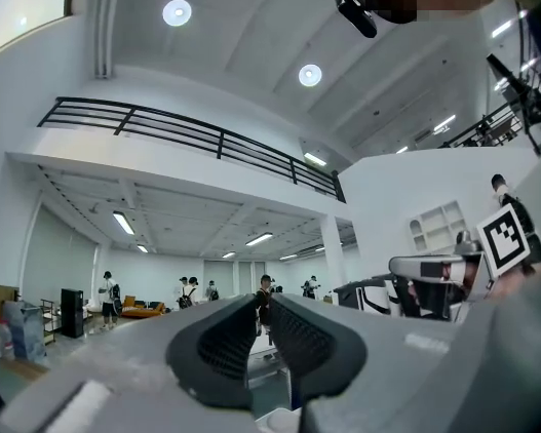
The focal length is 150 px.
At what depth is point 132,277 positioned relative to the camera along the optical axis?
3.926 metres

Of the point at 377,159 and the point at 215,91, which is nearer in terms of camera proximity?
the point at 215,91

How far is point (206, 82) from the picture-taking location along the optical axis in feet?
7.810

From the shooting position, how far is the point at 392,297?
1.883 m

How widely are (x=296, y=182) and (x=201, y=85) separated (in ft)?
8.851

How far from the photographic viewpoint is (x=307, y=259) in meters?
6.086

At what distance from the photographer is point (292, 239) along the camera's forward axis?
15.984ft

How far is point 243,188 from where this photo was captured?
1931 mm

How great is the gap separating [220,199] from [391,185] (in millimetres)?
3248

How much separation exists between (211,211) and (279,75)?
12.253 ft

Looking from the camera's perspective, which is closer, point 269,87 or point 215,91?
point 215,91

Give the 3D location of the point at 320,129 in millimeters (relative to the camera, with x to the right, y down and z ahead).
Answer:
(1543, -2600, 4221)

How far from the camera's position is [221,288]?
207.76 inches

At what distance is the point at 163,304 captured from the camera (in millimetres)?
4085

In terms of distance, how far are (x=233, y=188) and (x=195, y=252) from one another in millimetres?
4420

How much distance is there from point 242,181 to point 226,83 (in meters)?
2.627

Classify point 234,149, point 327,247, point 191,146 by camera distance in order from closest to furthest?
1. point 191,146
2. point 234,149
3. point 327,247

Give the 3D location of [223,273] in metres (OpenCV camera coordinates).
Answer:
(-1.757, 2.163, 5.459)

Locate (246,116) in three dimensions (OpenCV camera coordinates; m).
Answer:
(-0.479, -2.161, 2.952)

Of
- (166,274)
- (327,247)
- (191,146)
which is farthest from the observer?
(166,274)

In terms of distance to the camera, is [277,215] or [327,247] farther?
[277,215]

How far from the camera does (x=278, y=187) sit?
2278 mm

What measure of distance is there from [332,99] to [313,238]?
429.7 centimetres
